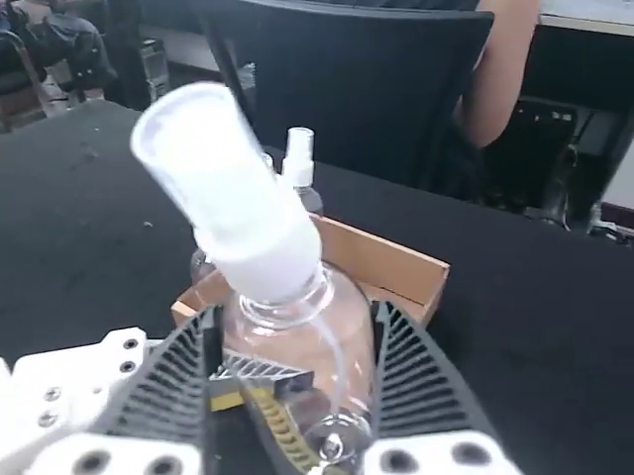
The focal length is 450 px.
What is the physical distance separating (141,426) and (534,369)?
0.324m

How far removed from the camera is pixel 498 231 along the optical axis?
44.9cm

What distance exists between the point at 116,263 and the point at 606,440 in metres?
0.423

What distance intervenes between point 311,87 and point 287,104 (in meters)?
0.057

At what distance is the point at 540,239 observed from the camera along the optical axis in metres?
0.441

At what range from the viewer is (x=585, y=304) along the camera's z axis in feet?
1.259

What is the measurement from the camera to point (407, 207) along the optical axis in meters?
0.478

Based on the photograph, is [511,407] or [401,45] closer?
[511,407]

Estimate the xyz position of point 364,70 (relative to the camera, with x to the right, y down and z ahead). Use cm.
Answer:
(5.2, -21.9, 58.7)

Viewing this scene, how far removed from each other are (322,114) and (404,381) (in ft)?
1.990

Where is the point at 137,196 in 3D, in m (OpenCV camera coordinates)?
(-0.210, -0.047, 0.503)

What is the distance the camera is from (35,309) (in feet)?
1.280

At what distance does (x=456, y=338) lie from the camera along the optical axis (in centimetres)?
35.8

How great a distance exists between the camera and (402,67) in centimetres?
56.2

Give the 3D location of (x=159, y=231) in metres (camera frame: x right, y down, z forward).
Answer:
(-0.169, -0.007, 0.458)

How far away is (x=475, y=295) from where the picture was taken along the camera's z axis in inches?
15.34

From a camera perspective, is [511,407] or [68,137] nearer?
[511,407]

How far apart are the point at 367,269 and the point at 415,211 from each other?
0.362ft

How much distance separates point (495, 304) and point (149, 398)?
1.128 ft

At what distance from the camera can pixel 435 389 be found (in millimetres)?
95

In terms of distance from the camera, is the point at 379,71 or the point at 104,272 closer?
the point at 104,272
